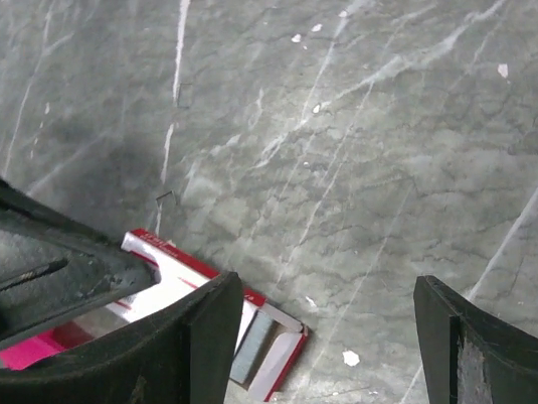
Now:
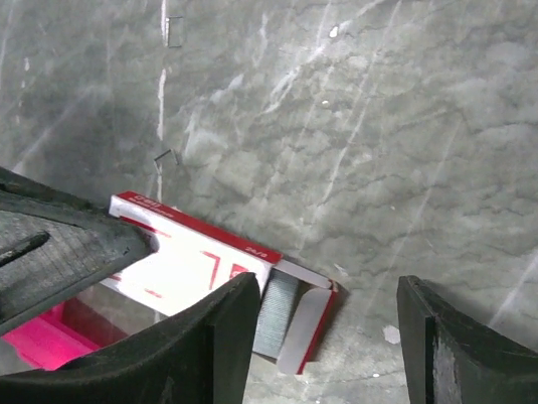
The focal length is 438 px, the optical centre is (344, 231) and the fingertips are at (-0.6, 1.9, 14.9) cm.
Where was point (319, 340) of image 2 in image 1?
[289, 362]
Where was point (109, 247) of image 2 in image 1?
[118, 276]
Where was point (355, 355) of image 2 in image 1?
[318, 375]
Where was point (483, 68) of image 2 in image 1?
[429, 147]
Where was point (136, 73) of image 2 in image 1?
[146, 125]
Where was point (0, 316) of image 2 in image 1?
[8, 329]
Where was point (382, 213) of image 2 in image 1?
[347, 255]
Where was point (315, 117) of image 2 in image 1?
[297, 174]
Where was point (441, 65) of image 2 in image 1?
[399, 143]
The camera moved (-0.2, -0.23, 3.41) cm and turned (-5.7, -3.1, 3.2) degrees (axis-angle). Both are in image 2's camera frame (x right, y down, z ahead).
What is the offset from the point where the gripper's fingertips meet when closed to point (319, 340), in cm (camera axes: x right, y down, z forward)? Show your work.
Same point in image 1: (289, 362)
Lens distortion: small
With the camera's turn undone = (289, 362) rotated by (5.7, 3.1, -3.2) degrees = (320, 317)
Disparity in y = 317 - 340 = -23 px
Pixels from centre = 317 - 231 = 86 px
Depth = (focal length · move down - pixels from centre · move ahead) / disparity = (438 · (-0.23) - 86 · 3.41) / (-23) = (-100.74 - 293.26) / (-23) = -394 / (-23) = 17.1 cm
Right of the camera = (x - centre x) · depth / focal length = (319 - 344) · 17.1 / 438 = -1.0 cm
Down from the camera = (y - centre y) · depth / focal length = (340 - 231) · 17.1 / 438 = 4.3 cm
Offset = (right, down, depth) - fingertips = (-1.0, 4.3, 17.1) - (-0.6, 1.9, 14.9) = (-0.4, 2.4, 2.2) cm
If I closed now, would that point be between the fingertips? no
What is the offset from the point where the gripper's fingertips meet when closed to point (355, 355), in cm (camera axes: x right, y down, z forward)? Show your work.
Same point in image 1: (318, 375)
Lens distortion: small
With the camera's turn undone = (318, 375) rotated by (5.7, 3.1, -3.2) degrees = (349, 328)
Disparity in y = 328 - 355 = -27 px
Pixels from centre = 328 - 231 = 97 px
Depth = (focal length · move down - pixels from centre · move ahead) / disparity = (438 · (-0.23) - 97 · 3.41) / (-27) = (-100.74 - 330.77) / (-27) = -431.51 / (-27) = 16.0 cm
Right of the camera = (x - centre x) · depth / focal length = (355 - 344) · 16.0 / 438 = 0.4 cm
Down from the camera = (y - centre y) · depth / focal length = (355 - 231) · 16.0 / 438 = 4.5 cm
Offset = (right, down, depth) - fingertips = (0.4, 4.5, 16.0) - (-0.6, 1.9, 14.9) = (1.0, 2.6, 1.1) cm
If I closed now, would that point be between the fingertips? no
